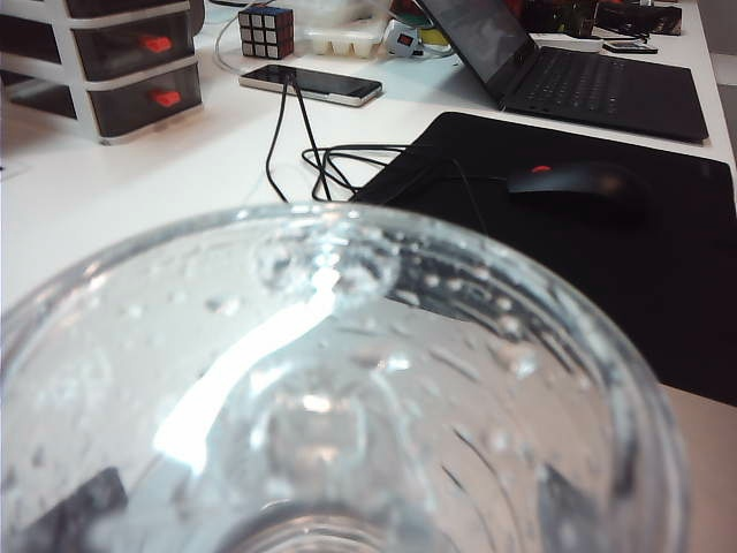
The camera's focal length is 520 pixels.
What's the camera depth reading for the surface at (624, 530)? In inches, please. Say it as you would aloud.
Seven inches
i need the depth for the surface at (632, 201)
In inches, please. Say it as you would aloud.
Fifteen inches
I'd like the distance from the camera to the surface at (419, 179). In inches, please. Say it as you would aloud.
Seventeen inches
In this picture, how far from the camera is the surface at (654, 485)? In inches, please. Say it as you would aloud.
Eight inches
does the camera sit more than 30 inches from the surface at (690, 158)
No
